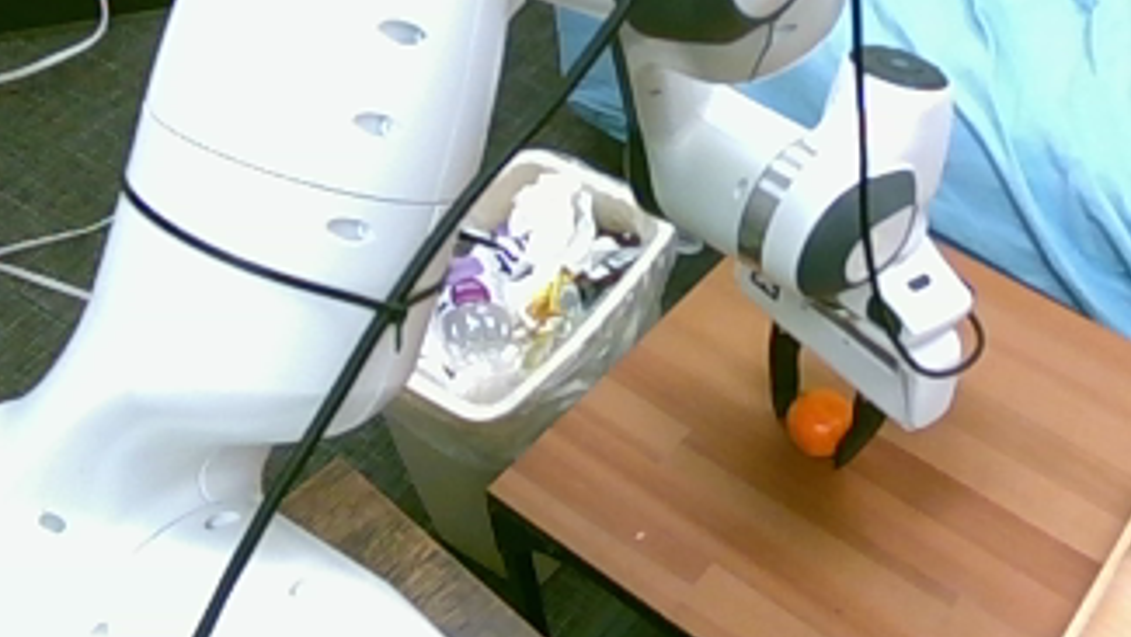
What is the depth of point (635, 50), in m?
0.783
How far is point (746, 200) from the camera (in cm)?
85.9
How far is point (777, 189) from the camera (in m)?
0.849
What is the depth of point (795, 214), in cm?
84.3
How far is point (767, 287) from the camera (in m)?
1.068
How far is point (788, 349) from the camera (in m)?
1.085
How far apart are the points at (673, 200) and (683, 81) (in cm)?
10.1
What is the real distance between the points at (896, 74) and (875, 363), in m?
0.225
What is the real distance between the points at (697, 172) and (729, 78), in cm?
17.6
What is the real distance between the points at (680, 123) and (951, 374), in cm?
28.2
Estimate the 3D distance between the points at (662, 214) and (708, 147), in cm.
6.1
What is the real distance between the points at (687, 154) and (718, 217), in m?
0.044
